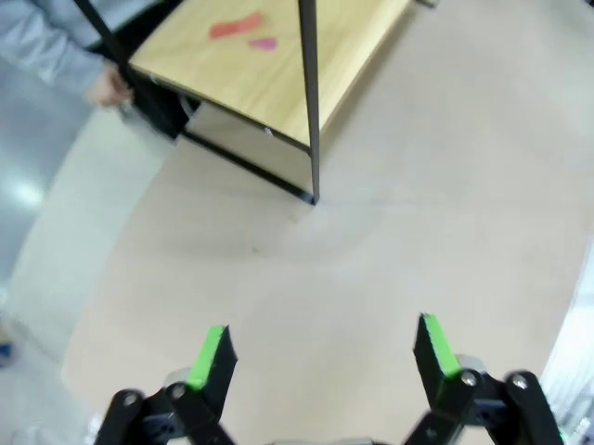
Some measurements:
Which is farther out, the spot at (110, 125) or the spot at (385, 257)? spot at (110, 125)
In this picture, how far from the camera is the spot at (390, 217), in cm? Number only. 39.3
What's the camera's distance to the spot at (58, 322), in cm? Number only. 128.1
Find the depth of the spot at (85, 296). (Unit: cm) Number only. 130.4
